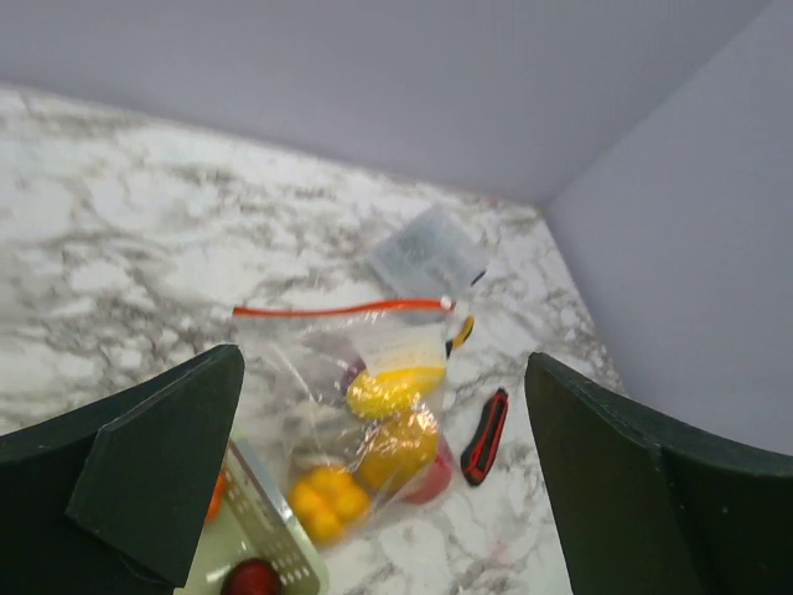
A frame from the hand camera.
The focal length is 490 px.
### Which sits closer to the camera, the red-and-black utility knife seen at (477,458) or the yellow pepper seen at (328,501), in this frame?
yellow pepper

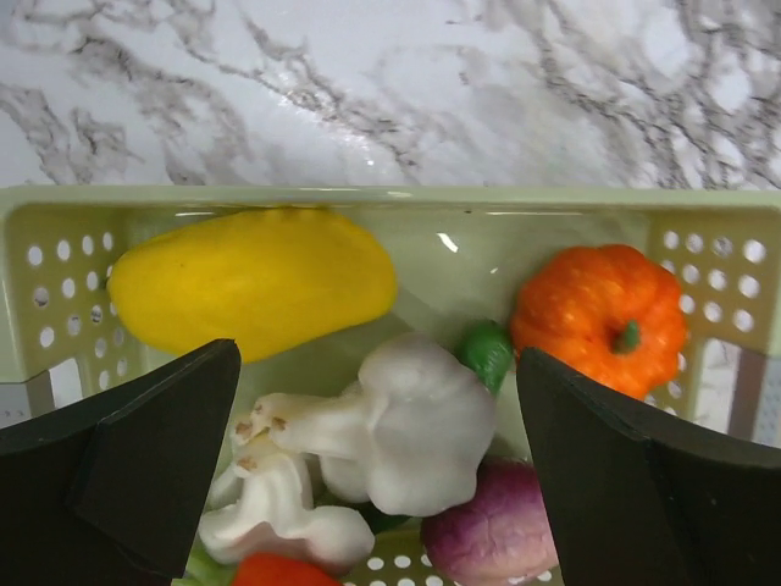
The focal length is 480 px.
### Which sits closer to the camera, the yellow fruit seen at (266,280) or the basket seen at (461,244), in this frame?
yellow fruit

